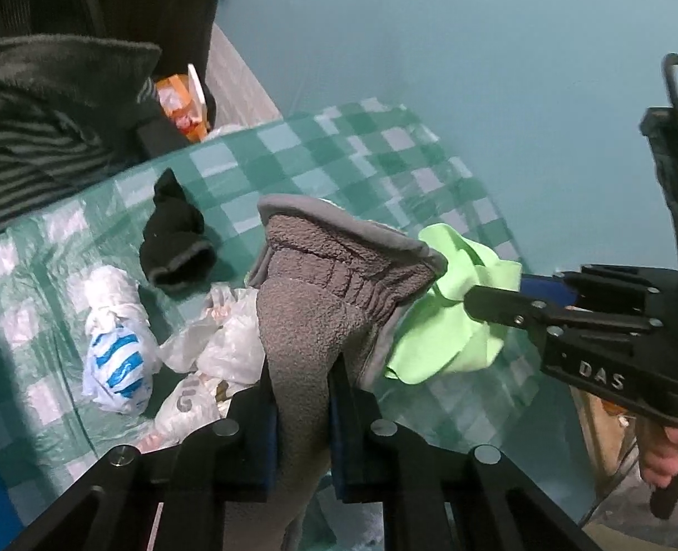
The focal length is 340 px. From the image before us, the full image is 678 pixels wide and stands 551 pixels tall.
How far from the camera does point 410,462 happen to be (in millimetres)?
67

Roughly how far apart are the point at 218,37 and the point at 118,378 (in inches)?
39.11

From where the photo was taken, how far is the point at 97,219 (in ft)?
0.70

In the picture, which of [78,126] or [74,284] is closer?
[74,284]

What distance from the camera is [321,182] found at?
0.31 meters

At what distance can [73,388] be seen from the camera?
170 millimetres

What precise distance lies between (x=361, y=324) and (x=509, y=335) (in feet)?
0.92

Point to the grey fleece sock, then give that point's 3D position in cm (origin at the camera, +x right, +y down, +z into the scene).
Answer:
[325,300], at (-0.4, 0.8, 11.1)

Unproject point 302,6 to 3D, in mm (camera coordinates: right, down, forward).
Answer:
(-51, -501, 490)

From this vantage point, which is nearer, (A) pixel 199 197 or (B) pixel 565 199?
(A) pixel 199 197

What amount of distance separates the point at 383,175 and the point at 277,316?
10.58 inches

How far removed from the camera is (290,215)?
0.363 ft

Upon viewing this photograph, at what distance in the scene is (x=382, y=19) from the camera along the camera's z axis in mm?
390

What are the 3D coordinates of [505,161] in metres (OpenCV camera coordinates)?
(0.205, -0.135, 0.362)

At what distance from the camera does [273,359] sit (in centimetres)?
10.2

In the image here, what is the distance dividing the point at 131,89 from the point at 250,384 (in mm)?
358

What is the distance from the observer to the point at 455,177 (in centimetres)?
38.2

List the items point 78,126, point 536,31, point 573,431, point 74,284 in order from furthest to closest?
1. point 573,431
2. point 78,126
3. point 536,31
4. point 74,284
